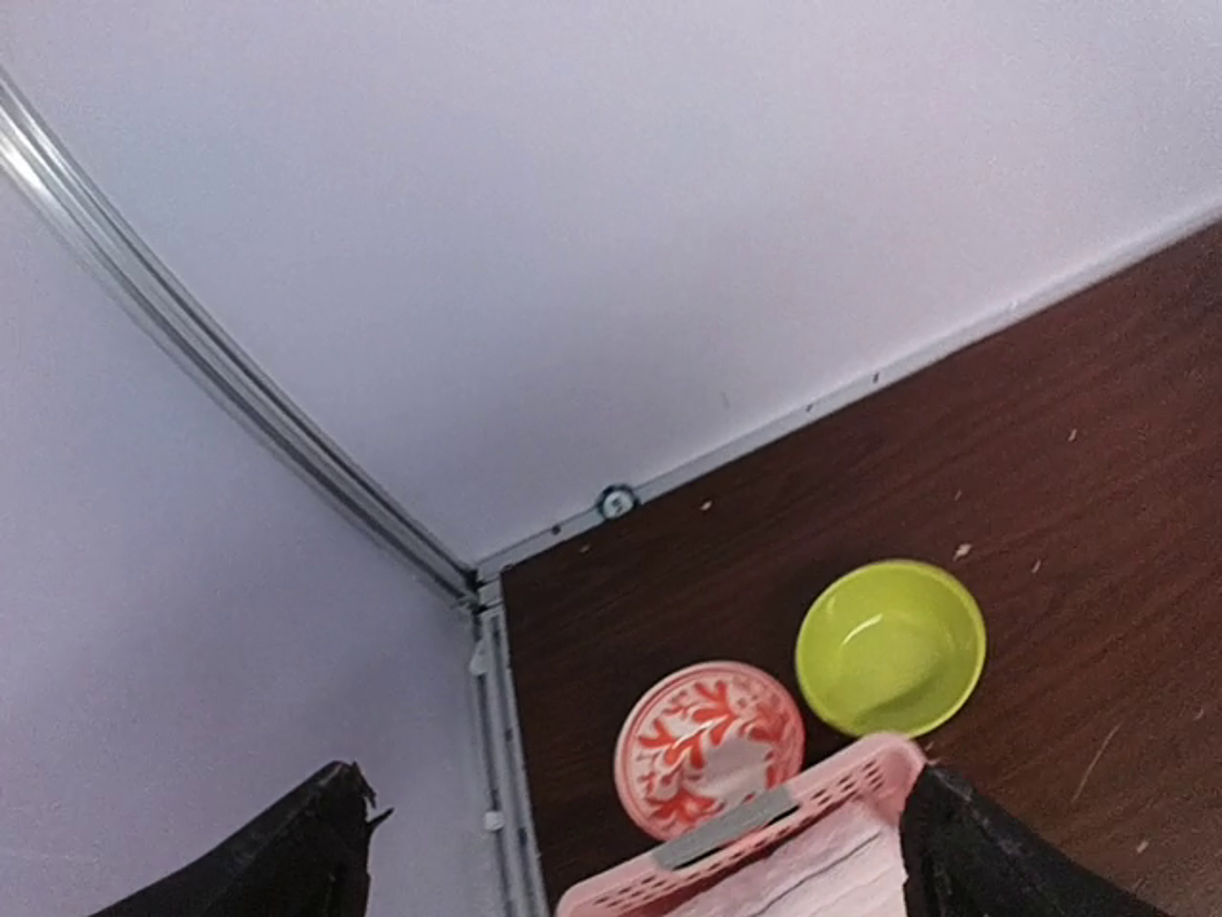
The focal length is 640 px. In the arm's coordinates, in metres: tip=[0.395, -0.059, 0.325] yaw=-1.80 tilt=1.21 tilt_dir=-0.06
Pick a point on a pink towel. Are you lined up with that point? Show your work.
Pink towel: at (842, 868)
Going straight down, the gripper lands at: (850, 907)
Gap right in the picture ~ 0.004 m
Gap up in the picture ~ 0.017 m
Picture right, in the arm's axes = (cos(yaw), sin(yaw)) = (cos(-1.80), sin(-1.80)) = (-0.227, -0.974)
Picture up, in the arm's axes = (-sin(yaw), cos(yaw)) = (0.974, -0.227)
Move = gap right * picture right + gap up * picture up = 0.004 * (-0.227, -0.974) + 0.017 * (0.974, -0.227) = (0.016, -0.008) m
Target = tip + move = (0.395, -0.059) + (0.016, -0.008) = (0.411, -0.067) m
Length of the move = sqrt(0.016**2 + (-0.008)**2) = 0.018 m
Lined up (within 0.02 m)? 0.018 < 0.02, so yes
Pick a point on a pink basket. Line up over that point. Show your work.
Pink basket: at (875, 772)
Going straight down, the gripper lands at: (850, 907)
Gap right in the picture ~ 0.027 m
Gap up in the picture ~ 0.065 m
Picture right, in the arm's axes = (cos(yaw), sin(yaw)) = (cos(-1.80), sin(-1.80)) = (-0.227, -0.974)
Picture up, in the arm's axes = (-sin(yaw), cos(yaw)) = (0.974, -0.227)
Move = gap right * picture right + gap up * picture up = 0.027 * (-0.227, -0.974) + 0.065 * (0.974, -0.227) = (0.057, -0.041) m
Target = tip + move = (0.395, -0.059) + (0.057, -0.041) = (0.452, -0.100) m
Length of the move = sqrt(0.057**2 + (-0.041)**2) = 0.070 m
Already lined up (within 0.02 m)? 0.070 >= 0.02, so no
